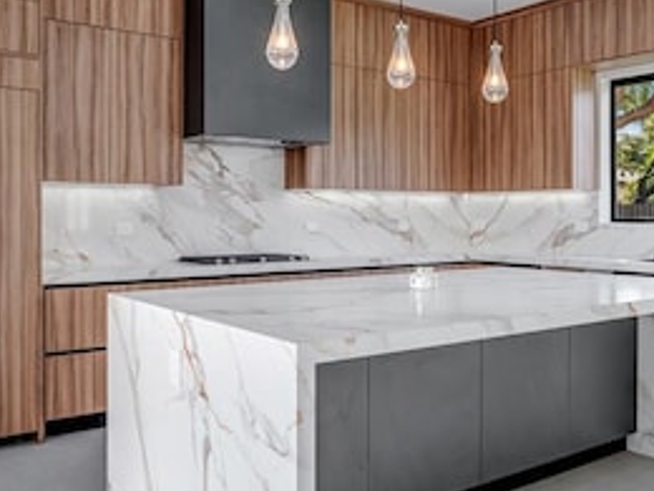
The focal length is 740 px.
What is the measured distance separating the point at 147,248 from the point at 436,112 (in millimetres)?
2640

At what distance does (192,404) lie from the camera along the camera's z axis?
89.7 inches

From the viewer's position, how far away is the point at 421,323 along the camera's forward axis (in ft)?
6.86

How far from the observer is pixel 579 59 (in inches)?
211

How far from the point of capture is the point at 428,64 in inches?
235

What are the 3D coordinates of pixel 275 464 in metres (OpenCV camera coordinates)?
(-0.13, 0.55, 1.89)

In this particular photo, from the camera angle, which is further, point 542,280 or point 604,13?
point 604,13

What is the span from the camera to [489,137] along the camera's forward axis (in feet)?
19.9

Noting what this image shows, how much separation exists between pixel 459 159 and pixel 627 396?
2.96m

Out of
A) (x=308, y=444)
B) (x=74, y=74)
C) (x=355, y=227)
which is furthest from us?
(x=355, y=227)

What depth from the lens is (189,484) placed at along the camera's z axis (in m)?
2.31

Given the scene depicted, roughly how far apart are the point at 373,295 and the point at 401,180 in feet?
10.4

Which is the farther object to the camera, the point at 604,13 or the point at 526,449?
the point at 604,13

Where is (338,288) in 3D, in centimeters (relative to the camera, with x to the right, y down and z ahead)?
(4, 17, 292)

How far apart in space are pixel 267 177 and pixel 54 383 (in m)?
2.15

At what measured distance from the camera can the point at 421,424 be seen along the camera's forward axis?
9.09 feet

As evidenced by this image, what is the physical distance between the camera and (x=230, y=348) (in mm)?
2063

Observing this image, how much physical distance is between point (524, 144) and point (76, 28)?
3.41m

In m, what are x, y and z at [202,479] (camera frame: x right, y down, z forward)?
(-0.38, 0.70, 2.24)

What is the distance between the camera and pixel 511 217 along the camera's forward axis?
20.7ft

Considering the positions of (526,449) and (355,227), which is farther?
(355,227)

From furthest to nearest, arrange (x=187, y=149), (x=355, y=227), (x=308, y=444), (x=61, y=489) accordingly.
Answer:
(x=355, y=227) > (x=187, y=149) > (x=61, y=489) > (x=308, y=444)

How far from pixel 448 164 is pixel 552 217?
0.92m
